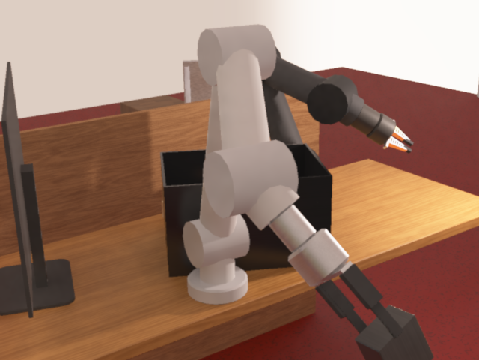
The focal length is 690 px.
Determine the distance from the monitor near (58, 270) to the spot at pixel (269, 253).
A: 2.5 ft
B: 1.6 ft
C: 0.7 ft
D: 1.0 ft
B
what is distance of the monitor near (58, 270) to the camera
A: 5.2 ft
B: 3.7 ft
A
nearer the camera? the block near (392, 347) or the spot at pixel (269, 253)
A: the block near (392, 347)
B: the spot at pixel (269, 253)
A
From the camera's point of view, how much farther is the spot at pixel (453, 145) than the spot at pixel (227, 259)?
A: 34.2 ft
B: 6.7 ft
C: 11.5 ft
D: 19.8 ft
C
